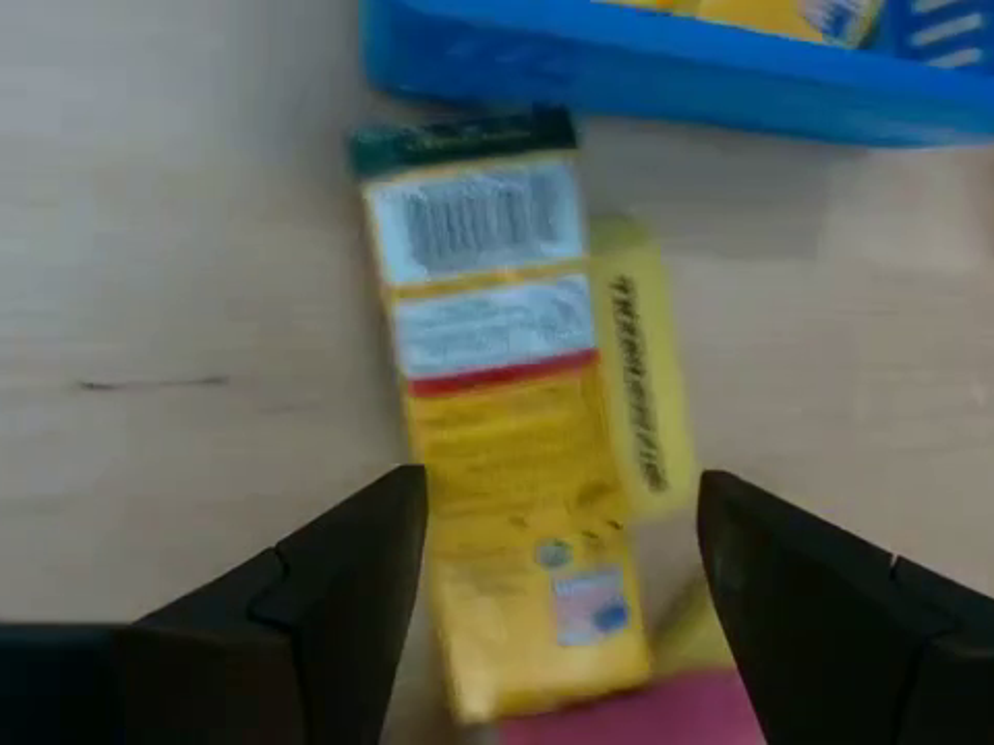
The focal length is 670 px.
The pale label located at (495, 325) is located 3.0 cm from the end effector's fingertips.
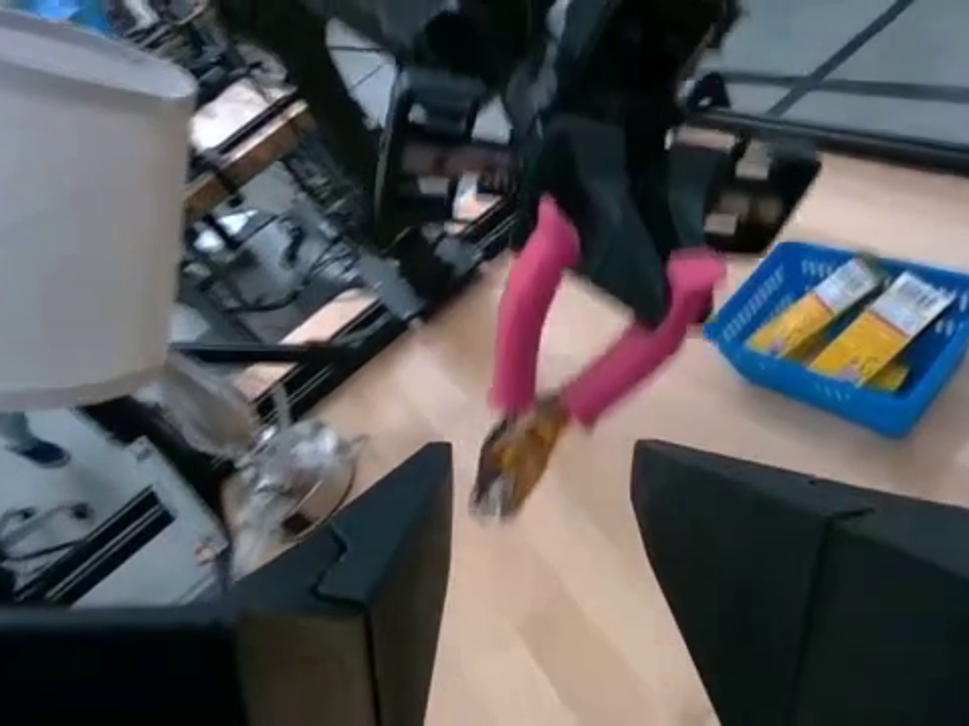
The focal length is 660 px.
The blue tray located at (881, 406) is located 38.6 cm from the end effector's fingertips.
